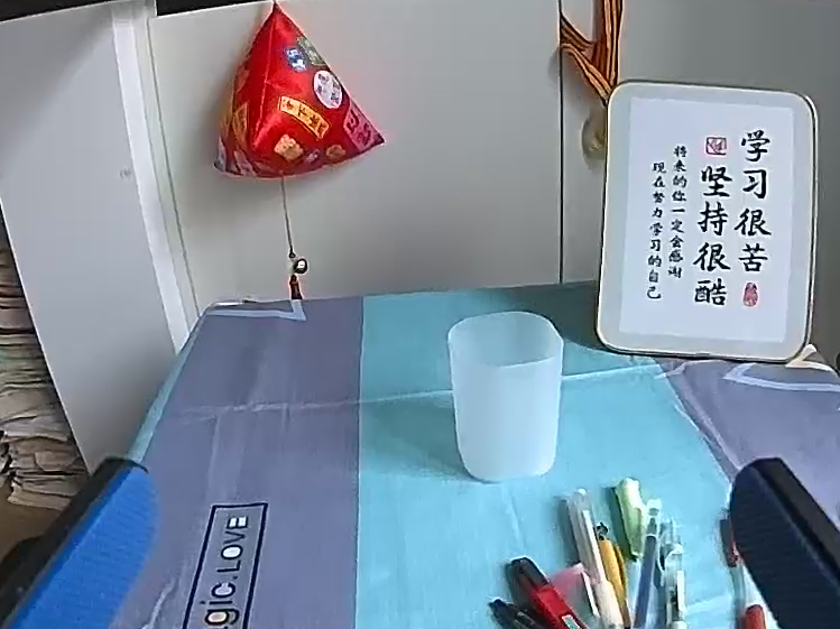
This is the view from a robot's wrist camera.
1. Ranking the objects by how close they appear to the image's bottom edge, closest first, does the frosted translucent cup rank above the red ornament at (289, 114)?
Yes.
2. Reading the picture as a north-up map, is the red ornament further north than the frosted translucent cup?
Yes.
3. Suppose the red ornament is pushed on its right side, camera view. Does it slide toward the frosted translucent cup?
No.
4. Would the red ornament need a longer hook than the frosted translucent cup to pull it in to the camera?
Yes.
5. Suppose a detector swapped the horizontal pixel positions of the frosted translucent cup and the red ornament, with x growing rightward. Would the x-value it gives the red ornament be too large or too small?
Too large.
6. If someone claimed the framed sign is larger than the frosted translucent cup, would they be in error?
No.
